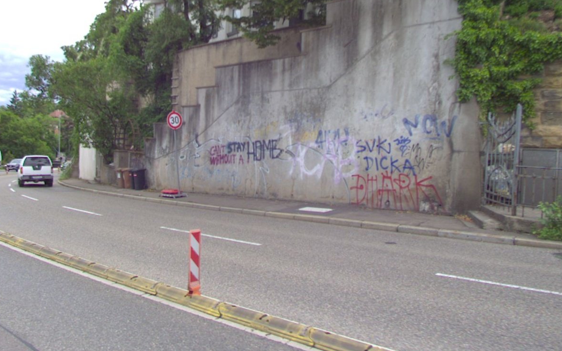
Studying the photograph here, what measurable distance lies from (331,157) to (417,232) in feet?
12.6

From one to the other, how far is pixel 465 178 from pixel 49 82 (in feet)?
71.5

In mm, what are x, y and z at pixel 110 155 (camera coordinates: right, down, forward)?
(-9556, -1078, 25697)

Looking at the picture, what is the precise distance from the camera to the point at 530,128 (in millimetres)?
11012

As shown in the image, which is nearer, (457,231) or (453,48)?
(457,231)

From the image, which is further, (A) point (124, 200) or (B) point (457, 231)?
(A) point (124, 200)

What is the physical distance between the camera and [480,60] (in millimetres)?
10615

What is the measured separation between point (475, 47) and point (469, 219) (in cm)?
358

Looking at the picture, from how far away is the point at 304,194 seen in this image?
13.8 meters

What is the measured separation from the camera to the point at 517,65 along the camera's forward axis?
10.5 metres

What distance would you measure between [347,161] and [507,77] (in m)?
4.09

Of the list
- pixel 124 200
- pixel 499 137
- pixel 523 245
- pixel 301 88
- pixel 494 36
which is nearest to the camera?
pixel 523 245

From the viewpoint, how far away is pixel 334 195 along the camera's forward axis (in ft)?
43.1

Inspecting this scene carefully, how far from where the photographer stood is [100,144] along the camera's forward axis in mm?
23261

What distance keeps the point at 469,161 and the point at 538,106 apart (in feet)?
6.20

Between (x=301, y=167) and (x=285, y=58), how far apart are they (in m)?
3.22

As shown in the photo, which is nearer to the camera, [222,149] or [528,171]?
[528,171]

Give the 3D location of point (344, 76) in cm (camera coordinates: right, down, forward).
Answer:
(165, -257, 1272)

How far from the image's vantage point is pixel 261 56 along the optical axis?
17387 millimetres

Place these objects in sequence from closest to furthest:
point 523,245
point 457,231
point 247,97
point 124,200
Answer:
1. point 523,245
2. point 457,231
3. point 247,97
4. point 124,200

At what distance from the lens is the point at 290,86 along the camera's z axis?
46.0ft

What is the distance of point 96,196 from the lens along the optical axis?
20395 mm

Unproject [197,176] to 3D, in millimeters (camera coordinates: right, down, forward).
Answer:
(-3100, 30, 17343)
